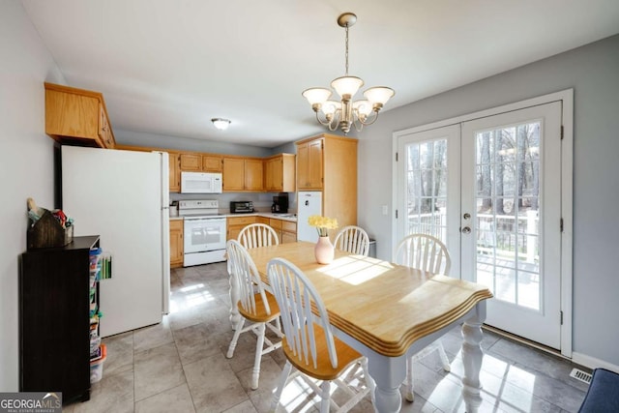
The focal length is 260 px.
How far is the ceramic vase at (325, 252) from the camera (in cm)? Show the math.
Edges: (324, 236), (324, 264)
Actual size ≈ 21.6 cm
Size in the image = 264 - 236 = 28 px
Distance = focal length * actual size / size in the image = 260 * 21.6 / 28 = 200.6 cm
